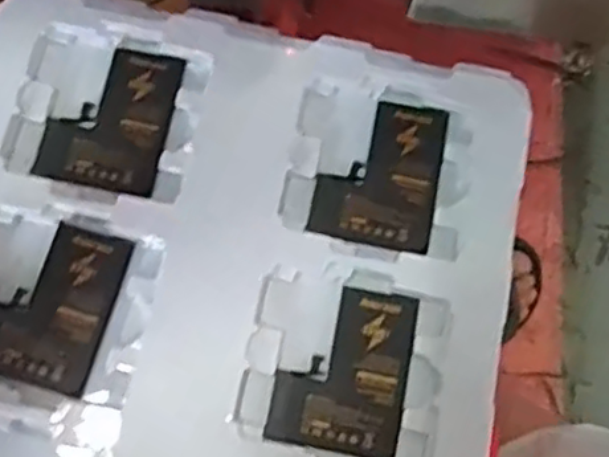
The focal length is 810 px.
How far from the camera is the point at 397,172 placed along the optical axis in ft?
1.339

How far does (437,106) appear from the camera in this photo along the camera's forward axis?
0.419m

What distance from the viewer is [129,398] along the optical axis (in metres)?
0.373

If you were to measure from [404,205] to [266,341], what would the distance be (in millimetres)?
95

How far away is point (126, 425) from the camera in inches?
14.56

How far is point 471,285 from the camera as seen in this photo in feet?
1.290

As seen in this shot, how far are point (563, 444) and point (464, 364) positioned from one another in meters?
0.176

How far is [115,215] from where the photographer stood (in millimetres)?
390

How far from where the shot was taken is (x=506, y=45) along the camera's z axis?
1041 mm

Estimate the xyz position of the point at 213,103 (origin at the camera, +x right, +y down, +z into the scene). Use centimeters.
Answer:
(-4.6, -6.2, 40.7)

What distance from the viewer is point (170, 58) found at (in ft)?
1.365

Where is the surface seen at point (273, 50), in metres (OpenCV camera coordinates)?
(-0.016, -0.091, 0.414)

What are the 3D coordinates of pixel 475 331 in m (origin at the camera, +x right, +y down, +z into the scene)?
(0.081, 0.049, 0.388)

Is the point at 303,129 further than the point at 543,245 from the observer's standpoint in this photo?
No

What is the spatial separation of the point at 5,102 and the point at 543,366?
74.0 centimetres

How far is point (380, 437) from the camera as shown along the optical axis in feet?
1.233

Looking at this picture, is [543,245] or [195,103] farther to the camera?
[543,245]

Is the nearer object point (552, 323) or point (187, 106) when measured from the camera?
point (187, 106)

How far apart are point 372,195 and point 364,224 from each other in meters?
0.016

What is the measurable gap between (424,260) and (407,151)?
0.184 ft

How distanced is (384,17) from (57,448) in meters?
0.791
